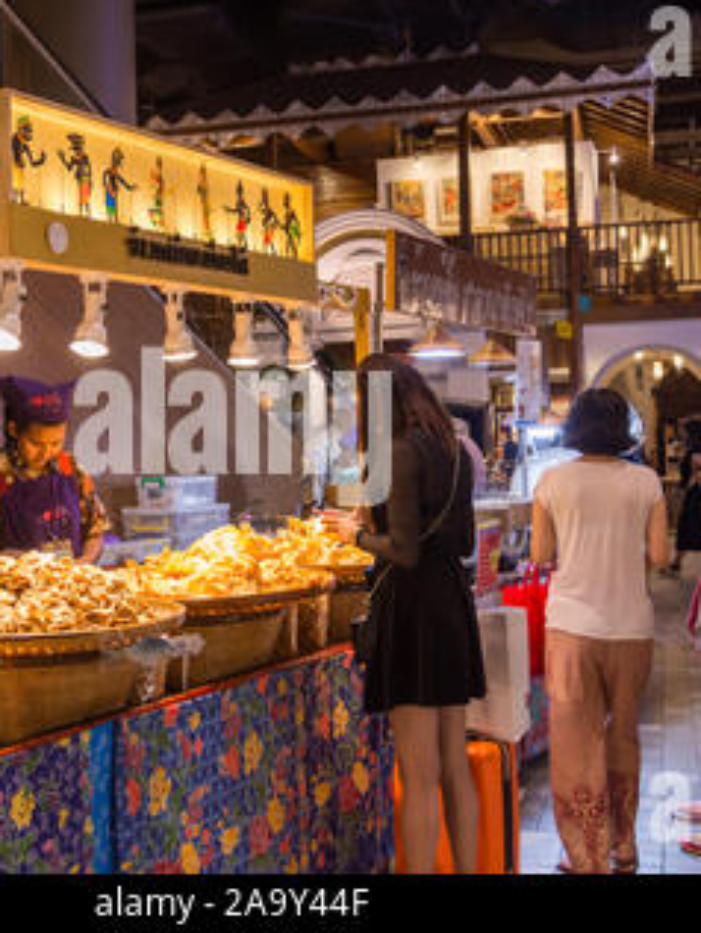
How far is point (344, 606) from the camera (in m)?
4.41
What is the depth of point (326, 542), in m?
4.41
